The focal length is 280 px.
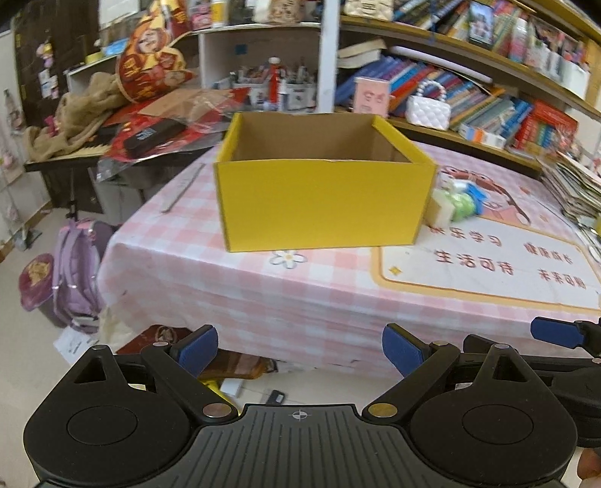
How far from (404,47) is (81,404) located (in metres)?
0.884

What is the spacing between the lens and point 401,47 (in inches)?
24.00

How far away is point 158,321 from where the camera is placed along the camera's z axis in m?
0.453

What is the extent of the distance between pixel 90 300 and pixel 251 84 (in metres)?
0.979

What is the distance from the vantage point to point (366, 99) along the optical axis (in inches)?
23.40

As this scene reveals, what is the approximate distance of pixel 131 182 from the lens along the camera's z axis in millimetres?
1101

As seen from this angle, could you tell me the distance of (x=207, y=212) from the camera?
402 mm

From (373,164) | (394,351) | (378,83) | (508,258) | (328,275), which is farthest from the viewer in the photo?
(378,83)

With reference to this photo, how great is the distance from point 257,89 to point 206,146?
42.2 centimetres

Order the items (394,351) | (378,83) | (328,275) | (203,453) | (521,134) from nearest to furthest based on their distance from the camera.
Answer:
(203,453)
(394,351)
(328,275)
(378,83)
(521,134)

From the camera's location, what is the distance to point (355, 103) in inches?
24.17

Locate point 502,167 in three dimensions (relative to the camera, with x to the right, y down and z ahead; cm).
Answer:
(60.7, -24.2, 67.3)

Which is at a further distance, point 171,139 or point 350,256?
point 171,139

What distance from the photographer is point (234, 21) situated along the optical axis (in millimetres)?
683

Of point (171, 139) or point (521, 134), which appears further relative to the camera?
point (521, 134)

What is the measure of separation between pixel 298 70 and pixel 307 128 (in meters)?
0.601

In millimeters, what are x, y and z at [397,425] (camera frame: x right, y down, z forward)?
(22, 41, 52)

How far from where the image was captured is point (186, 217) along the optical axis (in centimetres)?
39.3

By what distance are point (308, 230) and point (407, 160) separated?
171 millimetres

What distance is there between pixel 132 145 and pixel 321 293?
0.565 m

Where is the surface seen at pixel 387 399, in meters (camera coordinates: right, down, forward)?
(0.022, 0.039, 0.062)

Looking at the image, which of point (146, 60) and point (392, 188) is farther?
point (146, 60)

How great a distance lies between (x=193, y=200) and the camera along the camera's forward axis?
1.409 ft
